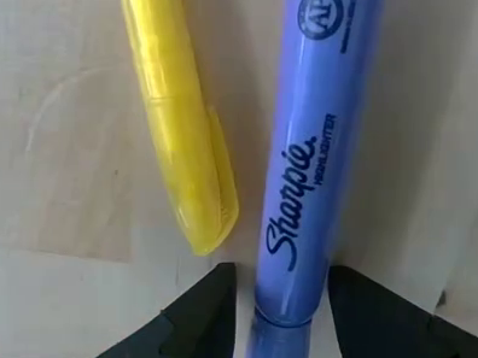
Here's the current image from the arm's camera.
Question: On the screen, which way vertically is the blue marker at 298,203 from the yellow marker at 179,117? Up or down?
[A] down
[B] up
Answer: A

Question: Are the gripper's fingertips right or left of the yellow marker at 179,117 from this viewpoint?
[A] right
[B] left
Answer: A

Question: From the camera's view, compared with the blue marker at 298,203, is the yellow marker at 179,117 right or left?
[A] right
[B] left
Answer: B

